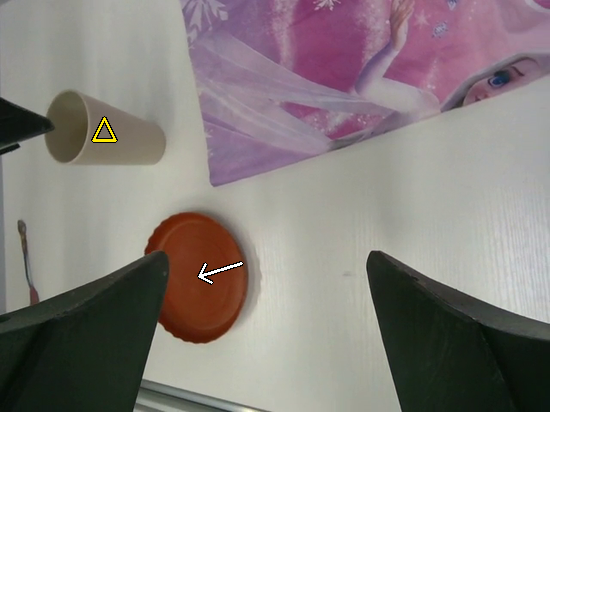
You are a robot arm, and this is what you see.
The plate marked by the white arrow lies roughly 32.3cm from the fingertips.
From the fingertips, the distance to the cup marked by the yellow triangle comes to 32.8cm.
